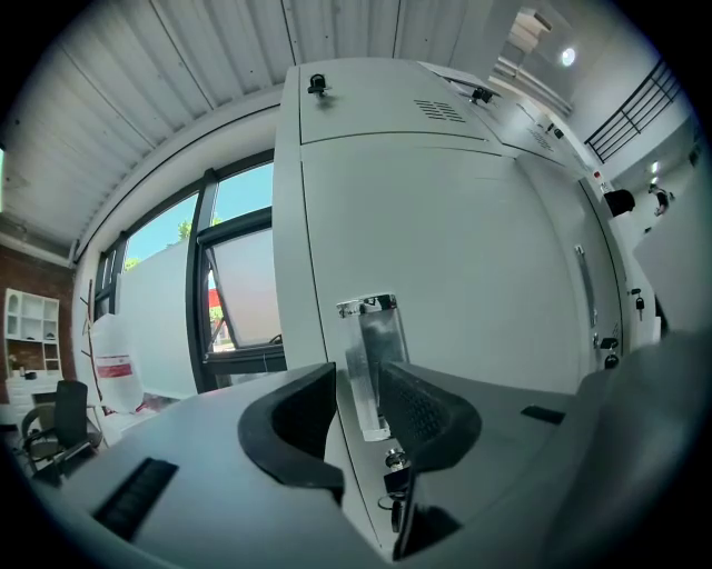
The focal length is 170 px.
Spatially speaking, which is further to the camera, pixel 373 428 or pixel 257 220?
pixel 257 220

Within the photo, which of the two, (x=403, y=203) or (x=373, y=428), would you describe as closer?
(x=373, y=428)

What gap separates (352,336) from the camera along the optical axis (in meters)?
0.115

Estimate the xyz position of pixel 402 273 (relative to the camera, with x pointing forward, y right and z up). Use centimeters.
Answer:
(12.6, 3.5, 0.7)

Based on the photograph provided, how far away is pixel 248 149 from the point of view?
1028mm

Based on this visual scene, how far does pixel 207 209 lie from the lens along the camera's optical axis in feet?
3.249

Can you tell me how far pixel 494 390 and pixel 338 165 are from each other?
19.9 centimetres

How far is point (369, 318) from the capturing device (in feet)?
0.377

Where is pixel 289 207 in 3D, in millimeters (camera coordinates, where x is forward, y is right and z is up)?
(136, -60, 67)

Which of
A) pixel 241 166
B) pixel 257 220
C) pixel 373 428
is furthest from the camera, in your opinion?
pixel 241 166

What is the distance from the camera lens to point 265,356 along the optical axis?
772 mm

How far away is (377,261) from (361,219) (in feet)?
0.128

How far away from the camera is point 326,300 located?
0.121 metres

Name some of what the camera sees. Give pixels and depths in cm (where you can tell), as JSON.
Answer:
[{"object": "handle", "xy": [371, 345], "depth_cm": 11.2}, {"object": "key", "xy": [392, 476]}]

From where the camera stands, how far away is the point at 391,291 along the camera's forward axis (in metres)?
0.119

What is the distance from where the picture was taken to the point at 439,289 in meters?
0.119

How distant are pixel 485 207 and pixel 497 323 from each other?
11.3 centimetres

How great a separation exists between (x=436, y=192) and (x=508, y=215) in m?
0.088
